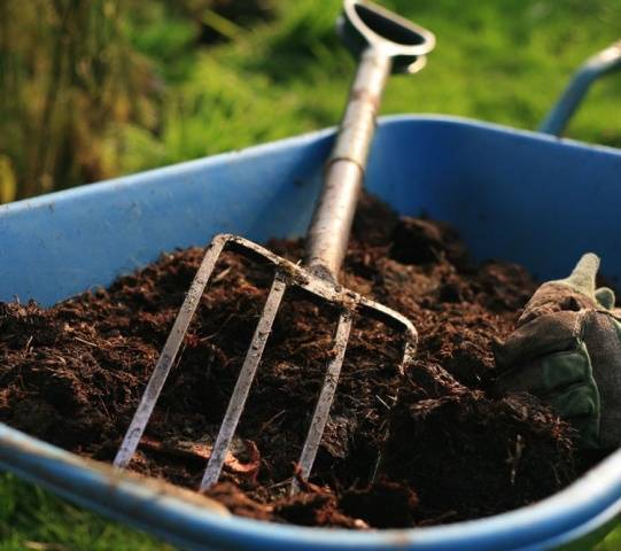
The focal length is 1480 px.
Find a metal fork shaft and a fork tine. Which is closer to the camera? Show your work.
Metal fork shaft: pixel (346, 168), depth ≈ 204.6 cm
Fork tine: pixel (169, 355), depth ≈ 158.2 cm
Compare the depths: 158.2 < 204.6
Closer to the camera: fork tine
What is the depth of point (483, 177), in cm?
229.4
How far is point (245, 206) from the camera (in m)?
2.082
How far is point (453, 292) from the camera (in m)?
2.019
